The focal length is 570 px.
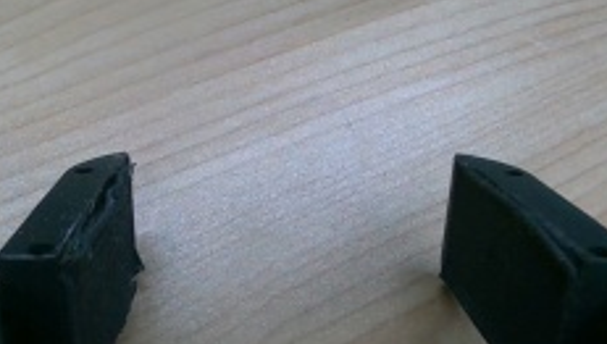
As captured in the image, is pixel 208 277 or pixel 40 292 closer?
pixel 40 292

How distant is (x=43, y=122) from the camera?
117 millimetres

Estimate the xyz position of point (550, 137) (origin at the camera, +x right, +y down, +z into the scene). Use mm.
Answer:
(54, -8, 133)

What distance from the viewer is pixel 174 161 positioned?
117 mm

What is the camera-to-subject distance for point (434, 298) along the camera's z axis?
11.0cm

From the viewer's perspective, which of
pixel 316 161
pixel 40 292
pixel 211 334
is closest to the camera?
pixel 40 292

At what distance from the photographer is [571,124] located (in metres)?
0.136

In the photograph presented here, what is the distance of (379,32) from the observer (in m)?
0.143

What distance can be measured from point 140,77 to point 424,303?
0.077 meters

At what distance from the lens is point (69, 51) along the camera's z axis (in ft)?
0.418

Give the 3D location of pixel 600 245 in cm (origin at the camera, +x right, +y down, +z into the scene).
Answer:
(3.4, 0.9, 7.1)

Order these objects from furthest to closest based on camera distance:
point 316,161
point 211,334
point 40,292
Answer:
point 316,161
point 211,334
point 40,292

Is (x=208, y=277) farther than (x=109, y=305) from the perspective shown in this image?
Yes

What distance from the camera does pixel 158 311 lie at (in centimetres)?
10.1

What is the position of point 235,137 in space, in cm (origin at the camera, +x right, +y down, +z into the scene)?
(-1.5, -0.7, 12.2)

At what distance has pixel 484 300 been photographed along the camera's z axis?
3.41 inches

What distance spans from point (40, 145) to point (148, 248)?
3.3cm

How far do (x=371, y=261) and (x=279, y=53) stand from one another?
5.4 cm

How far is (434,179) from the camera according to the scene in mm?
124

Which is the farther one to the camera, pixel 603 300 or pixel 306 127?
pixel 306 127

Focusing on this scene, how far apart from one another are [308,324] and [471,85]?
0.070 metres
